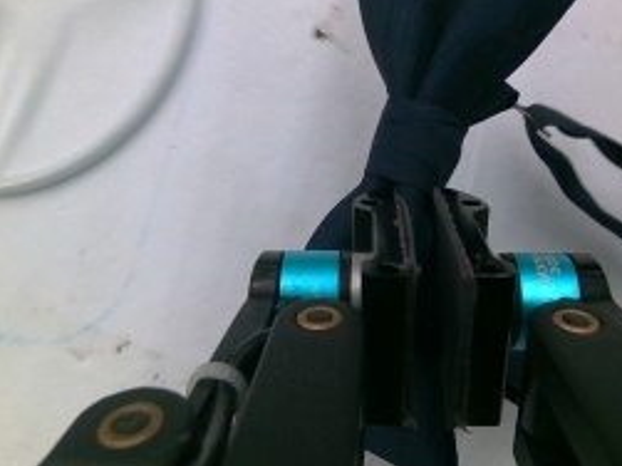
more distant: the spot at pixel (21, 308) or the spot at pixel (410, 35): The spot at pixel (21, 308).
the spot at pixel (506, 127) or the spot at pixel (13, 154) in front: The spot at pixel (506, 127).
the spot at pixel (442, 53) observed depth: 9.0 centimeters.
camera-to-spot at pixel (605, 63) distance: 14.8 centimeters.
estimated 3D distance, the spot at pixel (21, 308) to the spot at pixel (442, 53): 15.7 centimeters.
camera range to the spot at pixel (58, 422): 17.4 centimeters.
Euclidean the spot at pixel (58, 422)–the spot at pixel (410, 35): 15.5 centimeters.
